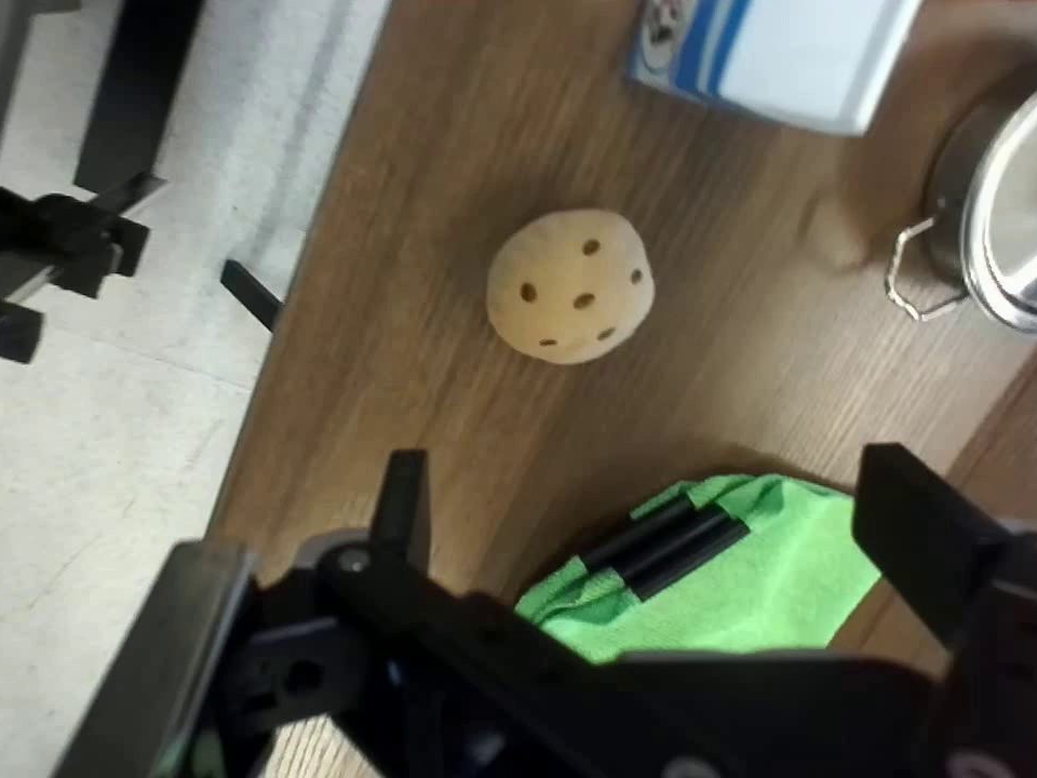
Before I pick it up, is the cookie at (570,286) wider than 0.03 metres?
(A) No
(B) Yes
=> B
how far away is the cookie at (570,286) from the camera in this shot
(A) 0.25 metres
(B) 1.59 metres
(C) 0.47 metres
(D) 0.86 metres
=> A
